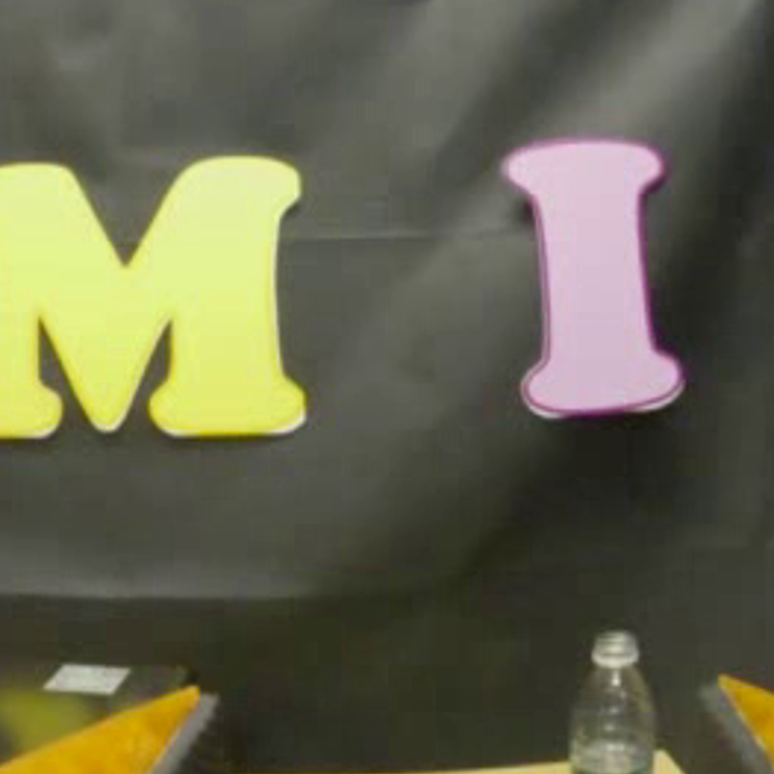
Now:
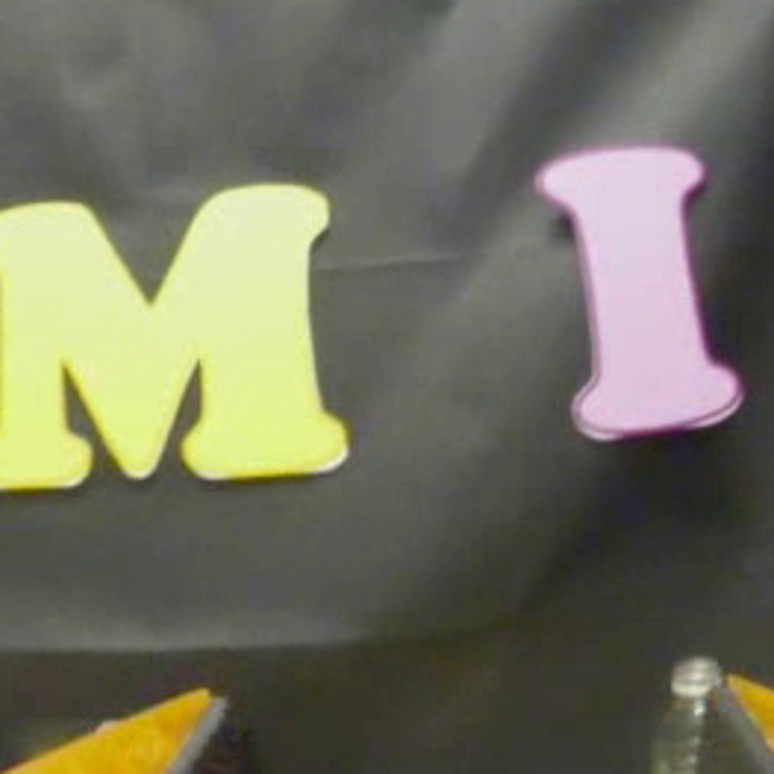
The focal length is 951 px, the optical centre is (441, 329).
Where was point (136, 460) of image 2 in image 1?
[105, 415]
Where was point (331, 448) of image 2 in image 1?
[289, 412]
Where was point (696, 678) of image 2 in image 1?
[615, 651]
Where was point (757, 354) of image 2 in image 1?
[702, 345]
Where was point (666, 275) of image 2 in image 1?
[620, 265]
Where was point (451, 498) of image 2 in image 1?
[400, 467]
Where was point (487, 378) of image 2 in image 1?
[441, 353]
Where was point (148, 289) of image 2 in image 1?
[124, 252]
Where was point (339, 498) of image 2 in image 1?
[294, 461]
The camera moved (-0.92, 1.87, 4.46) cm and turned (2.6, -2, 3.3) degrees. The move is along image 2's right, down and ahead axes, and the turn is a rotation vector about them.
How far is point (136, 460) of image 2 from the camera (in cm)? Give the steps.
Match in image 1: (105, 415)
Lens distortion: too large to triangulate
Depth ≈ 84.6 cm
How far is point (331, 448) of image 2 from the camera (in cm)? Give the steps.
Match in image 1: (289, 412)
Lens distortion: too large to triangulate
Depth ≈ 88.5 cm
